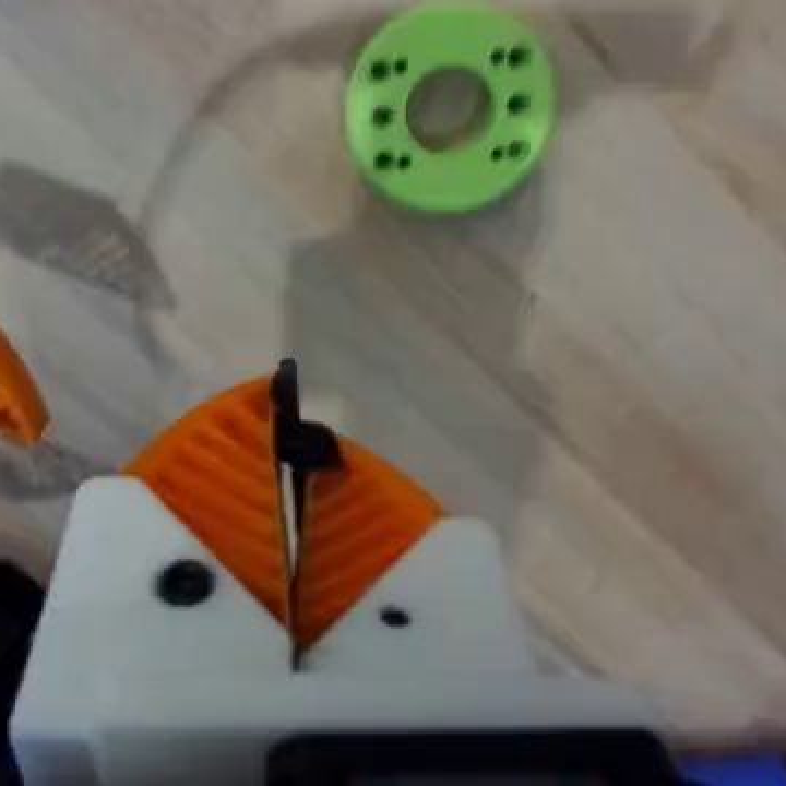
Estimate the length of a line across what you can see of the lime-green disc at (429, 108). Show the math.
True span: about 8.7 cm
Edge pixels: (346, 108), (555, 108)
Apparent span = 555 - 346 = 209 px
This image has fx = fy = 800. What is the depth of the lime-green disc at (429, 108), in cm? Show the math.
Distance = focal length * true span / apparent span = 800 * 8.7 / 209 = 33.3 cm
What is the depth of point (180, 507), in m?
0.16
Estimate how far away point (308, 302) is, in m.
0.39
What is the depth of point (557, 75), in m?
0.35
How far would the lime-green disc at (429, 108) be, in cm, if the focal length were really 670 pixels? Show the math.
Distance = focal length * true span / apparent span = 670 * 8.7 / 209 = 27.9 cm
